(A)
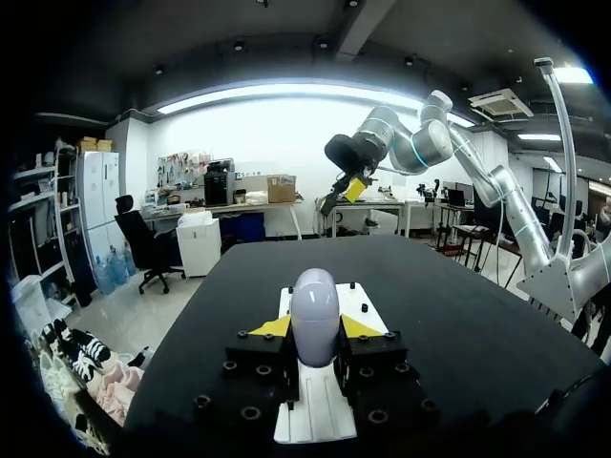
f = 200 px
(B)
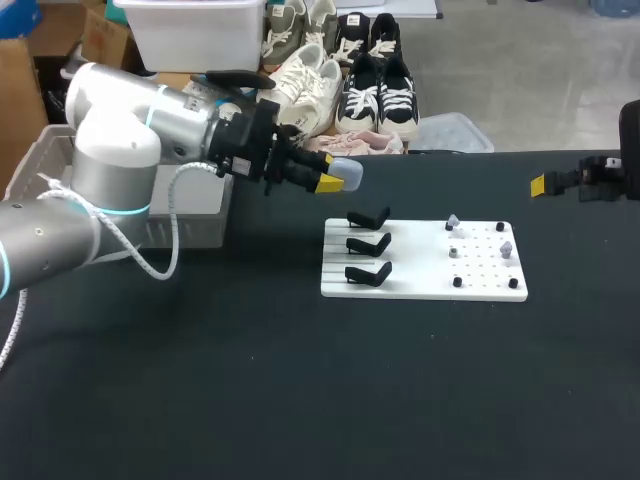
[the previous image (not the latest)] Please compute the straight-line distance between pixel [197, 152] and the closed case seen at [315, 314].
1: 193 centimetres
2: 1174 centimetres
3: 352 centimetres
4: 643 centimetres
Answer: 3
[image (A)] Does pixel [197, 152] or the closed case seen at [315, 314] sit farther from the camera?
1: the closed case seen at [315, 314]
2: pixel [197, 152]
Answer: 2
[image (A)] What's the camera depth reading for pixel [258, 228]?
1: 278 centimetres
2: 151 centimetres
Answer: 1
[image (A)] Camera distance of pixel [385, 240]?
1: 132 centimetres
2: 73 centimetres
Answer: 2
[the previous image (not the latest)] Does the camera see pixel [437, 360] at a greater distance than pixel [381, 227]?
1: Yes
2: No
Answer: 2
